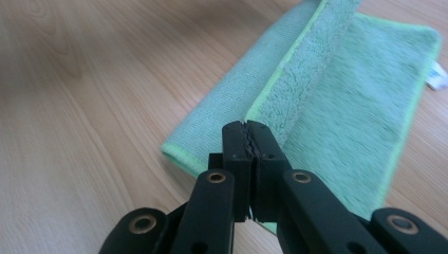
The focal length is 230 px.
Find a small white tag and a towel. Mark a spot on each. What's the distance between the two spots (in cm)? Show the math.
Small white tag: pixel (437, 76), depth: about 21.0 cm
Towel: pixel (325, 82), depth: about 20.7 cm
Offset across the image: about 10.5 cm
Depth offset = 21.0 - 20.7 = 0.3 cm
Total distance = sqrt(offset across the image^2 + depth offset^2) = sqrt(10.5^2 + 0.3^2) = 10.5 cm
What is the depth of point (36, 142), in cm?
17.6
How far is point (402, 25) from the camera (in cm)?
25.0
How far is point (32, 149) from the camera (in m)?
0.173
